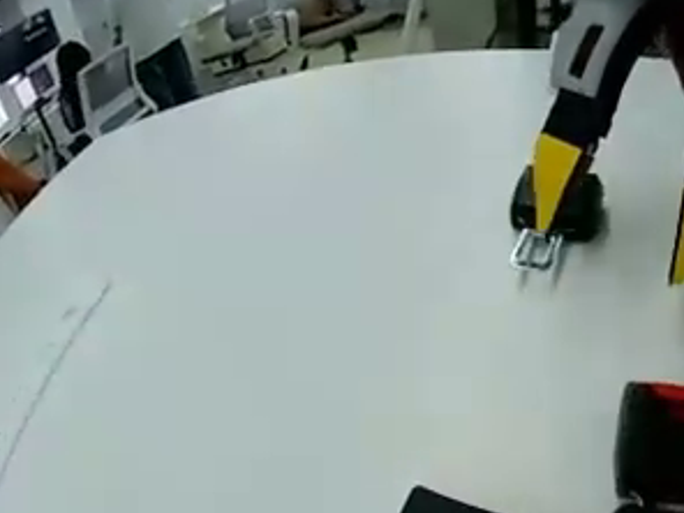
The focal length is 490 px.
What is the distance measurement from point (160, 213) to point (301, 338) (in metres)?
0.262

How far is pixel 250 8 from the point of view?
339.7 centimetres

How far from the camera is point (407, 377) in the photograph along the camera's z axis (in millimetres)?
217

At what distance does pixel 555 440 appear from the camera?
0.169 metres

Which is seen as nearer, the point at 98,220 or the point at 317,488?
the point at 317,488

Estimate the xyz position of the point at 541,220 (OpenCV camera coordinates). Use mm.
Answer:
(86, -18, 202)

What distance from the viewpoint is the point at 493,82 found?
46.8 cm

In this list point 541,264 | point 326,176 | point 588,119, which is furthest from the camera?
point 326,176

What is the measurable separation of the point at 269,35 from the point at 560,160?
352.4 centimetres

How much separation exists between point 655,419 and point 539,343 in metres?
0.078

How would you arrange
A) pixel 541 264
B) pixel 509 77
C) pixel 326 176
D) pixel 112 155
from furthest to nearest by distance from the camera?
pixel 112 155, pixel 509 77, pixel 326 176, pixel 541 264

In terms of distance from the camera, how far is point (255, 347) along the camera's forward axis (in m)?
0.264

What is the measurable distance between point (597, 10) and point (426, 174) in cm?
18.8

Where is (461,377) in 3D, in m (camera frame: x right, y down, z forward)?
(0.052, 0.054, 0.207)

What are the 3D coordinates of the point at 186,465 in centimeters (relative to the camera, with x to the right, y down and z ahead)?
(-8.3, 9.6, 22.0)

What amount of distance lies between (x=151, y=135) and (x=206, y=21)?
3.601 metres

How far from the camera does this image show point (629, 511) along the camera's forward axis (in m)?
0.114

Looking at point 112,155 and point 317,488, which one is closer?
point 317,488

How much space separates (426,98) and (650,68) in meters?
0.255

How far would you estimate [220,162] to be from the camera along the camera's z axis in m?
0.491

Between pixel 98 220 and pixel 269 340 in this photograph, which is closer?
pixel 269 340

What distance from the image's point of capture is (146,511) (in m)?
0.207

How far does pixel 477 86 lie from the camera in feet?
1.528
